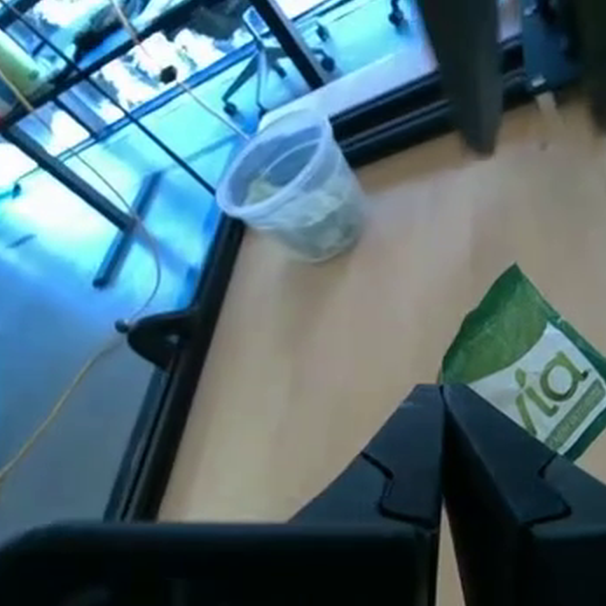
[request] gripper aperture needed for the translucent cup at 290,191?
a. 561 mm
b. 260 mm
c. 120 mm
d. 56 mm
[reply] c. 120 mm
